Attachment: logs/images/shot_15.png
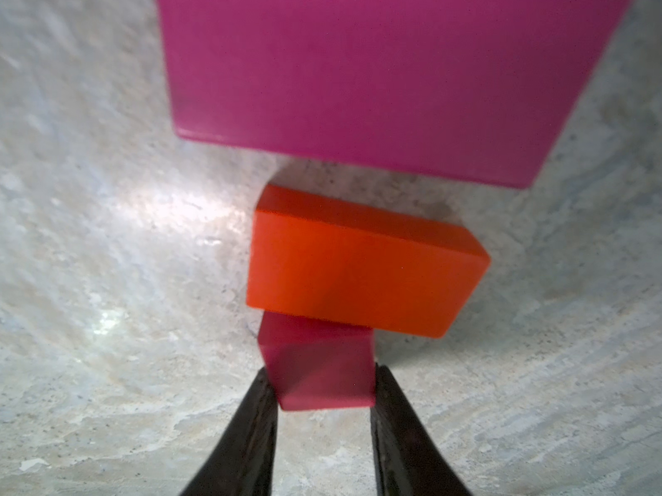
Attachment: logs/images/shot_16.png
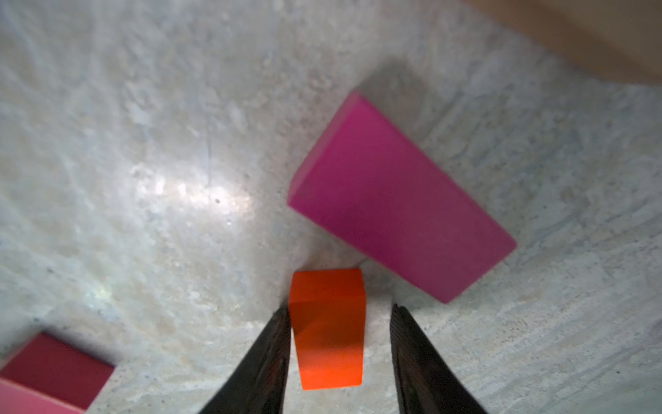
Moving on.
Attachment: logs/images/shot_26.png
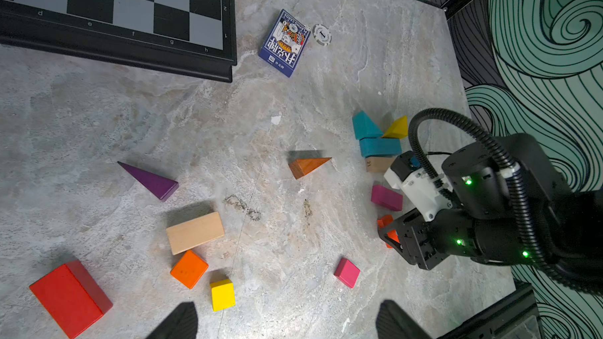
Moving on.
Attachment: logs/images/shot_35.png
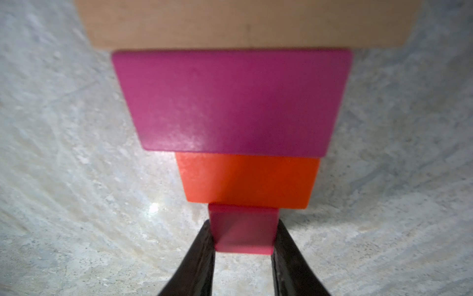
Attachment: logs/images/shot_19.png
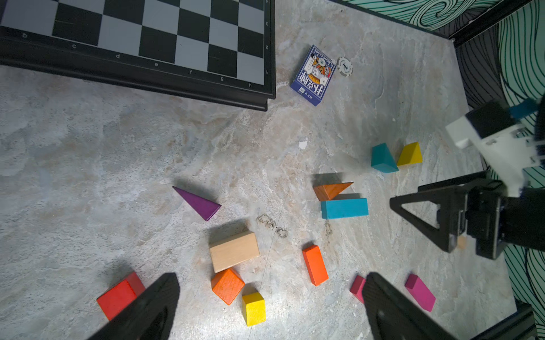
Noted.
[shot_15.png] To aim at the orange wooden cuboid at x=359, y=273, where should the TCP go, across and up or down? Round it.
0.01 m to the right; 0.05 m up
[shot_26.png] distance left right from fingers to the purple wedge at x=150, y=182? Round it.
0.15 m to the left
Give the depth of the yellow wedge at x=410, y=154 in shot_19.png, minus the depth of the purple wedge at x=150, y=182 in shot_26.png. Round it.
0.15 m
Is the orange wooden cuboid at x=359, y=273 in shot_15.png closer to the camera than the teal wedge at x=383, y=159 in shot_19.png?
Yes
